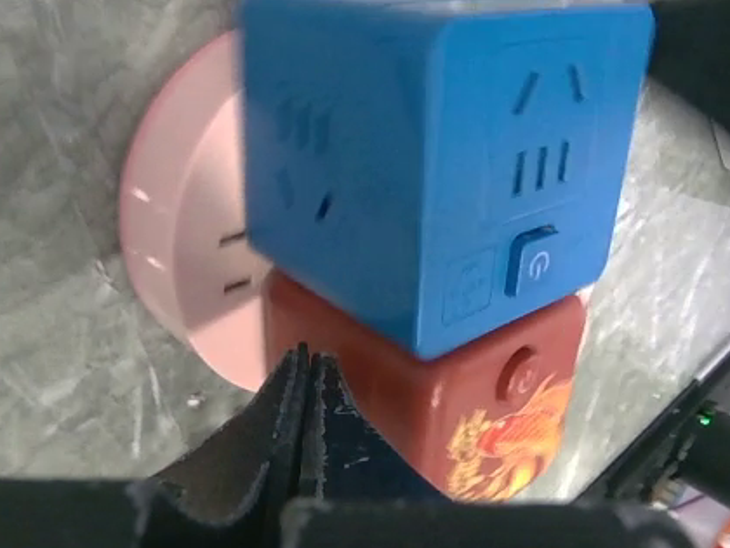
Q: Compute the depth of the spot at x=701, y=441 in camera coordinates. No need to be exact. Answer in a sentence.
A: Its depth is about 0.51m.
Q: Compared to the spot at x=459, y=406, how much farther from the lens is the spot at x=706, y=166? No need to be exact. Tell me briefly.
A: Roughly 0.25m.
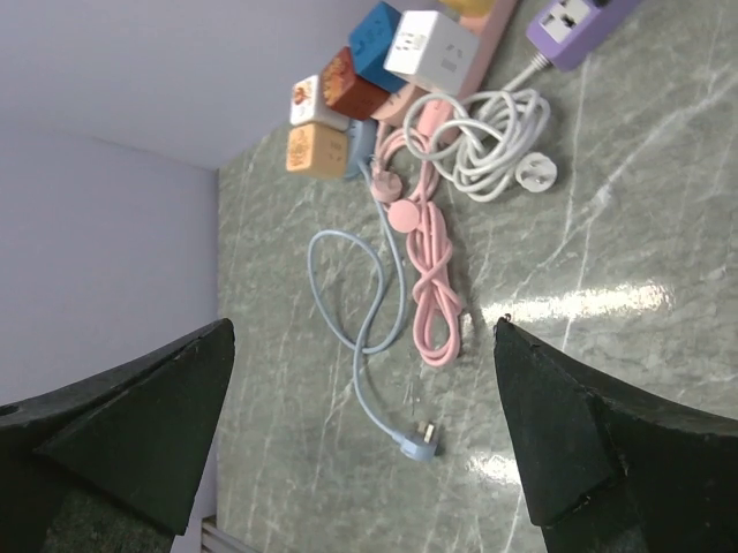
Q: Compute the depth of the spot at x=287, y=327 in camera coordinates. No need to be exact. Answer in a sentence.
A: Its depth is about 0.71m.
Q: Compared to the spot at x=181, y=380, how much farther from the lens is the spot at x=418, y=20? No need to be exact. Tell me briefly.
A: Roughly 0.32m.
